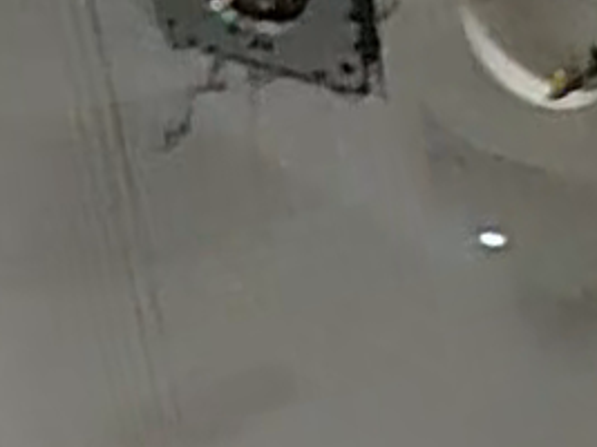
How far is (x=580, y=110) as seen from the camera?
1.066ft

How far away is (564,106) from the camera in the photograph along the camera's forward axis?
32.6 cm

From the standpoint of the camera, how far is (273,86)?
399mm

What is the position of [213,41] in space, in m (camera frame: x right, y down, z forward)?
(-0.021, -0.045, 0.412)

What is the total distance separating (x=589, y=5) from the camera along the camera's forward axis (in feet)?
1.078

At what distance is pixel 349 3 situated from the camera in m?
0.371

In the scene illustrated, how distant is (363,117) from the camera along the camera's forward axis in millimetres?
386

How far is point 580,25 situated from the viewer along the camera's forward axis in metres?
0.332

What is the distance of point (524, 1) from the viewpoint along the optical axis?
1.090 ft

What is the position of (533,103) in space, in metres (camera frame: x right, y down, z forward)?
(0.047, -0.024, 0.329)

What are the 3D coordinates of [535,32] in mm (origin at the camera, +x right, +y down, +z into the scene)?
(49, -40, 339)

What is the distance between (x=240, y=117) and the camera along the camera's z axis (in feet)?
1.374
